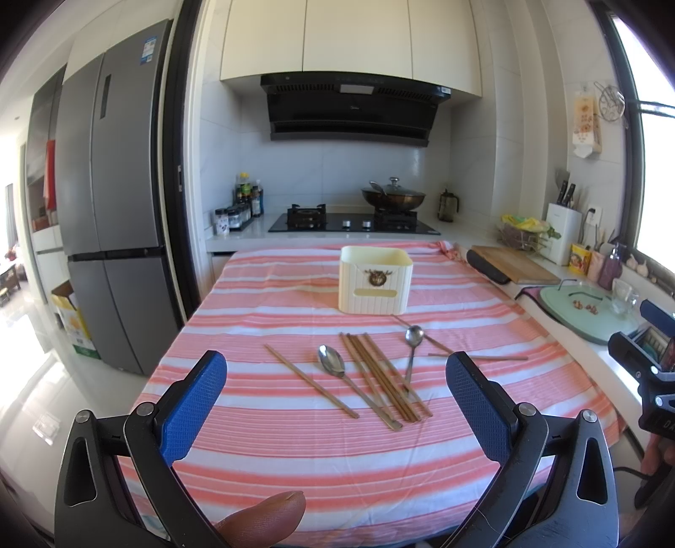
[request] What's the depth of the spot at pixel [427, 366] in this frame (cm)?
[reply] approx. 42 cm
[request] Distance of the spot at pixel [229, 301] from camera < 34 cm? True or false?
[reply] false
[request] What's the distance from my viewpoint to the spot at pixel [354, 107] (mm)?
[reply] approx. 1104 mm
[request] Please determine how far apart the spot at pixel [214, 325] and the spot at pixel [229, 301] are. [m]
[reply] approx. 0.11 m
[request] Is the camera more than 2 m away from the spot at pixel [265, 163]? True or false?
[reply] false
